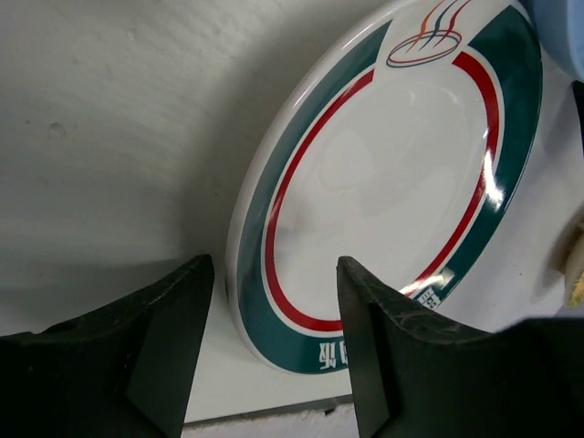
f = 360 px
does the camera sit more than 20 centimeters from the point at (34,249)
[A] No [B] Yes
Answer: A
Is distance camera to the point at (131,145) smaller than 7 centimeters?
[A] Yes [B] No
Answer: B
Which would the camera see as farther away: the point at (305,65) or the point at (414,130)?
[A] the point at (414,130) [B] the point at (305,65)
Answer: A
